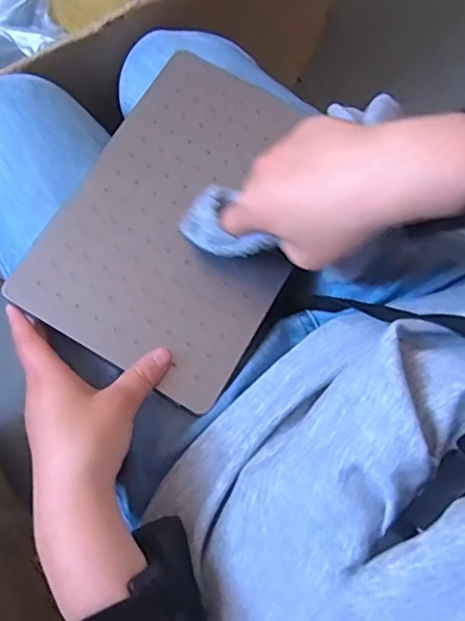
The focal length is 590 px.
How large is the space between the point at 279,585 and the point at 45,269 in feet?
0.820

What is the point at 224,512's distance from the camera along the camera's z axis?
357 mm

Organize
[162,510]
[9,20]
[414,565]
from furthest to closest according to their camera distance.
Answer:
[9,20]
[162,510]
[414,565]

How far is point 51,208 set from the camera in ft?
1.429

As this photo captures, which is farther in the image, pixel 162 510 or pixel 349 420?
pixel 162 510

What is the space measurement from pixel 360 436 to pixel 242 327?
0.452ft

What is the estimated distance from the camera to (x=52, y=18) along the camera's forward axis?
27.90 inches

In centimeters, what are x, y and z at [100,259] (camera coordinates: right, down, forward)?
(-9.5, -3.7, 41.7)

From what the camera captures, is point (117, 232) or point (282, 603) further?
point (117, 232)

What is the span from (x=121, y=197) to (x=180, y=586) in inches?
10.36

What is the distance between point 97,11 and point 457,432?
0.623 m

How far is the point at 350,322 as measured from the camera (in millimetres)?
392

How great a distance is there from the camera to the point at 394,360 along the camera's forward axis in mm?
318

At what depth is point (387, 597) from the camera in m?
0.230

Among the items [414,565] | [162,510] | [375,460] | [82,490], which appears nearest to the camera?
[414,565]

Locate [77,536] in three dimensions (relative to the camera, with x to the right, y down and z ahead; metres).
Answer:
(-0.082, 0.119, 0.307)

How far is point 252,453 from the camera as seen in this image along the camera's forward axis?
362 mm

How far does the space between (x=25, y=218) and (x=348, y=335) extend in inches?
9.81

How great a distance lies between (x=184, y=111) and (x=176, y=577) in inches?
12.94

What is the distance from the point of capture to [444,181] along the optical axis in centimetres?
30.9

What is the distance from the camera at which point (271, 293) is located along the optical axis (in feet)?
1.401

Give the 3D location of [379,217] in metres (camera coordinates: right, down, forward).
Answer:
(0.077, -0.050, 0.326)
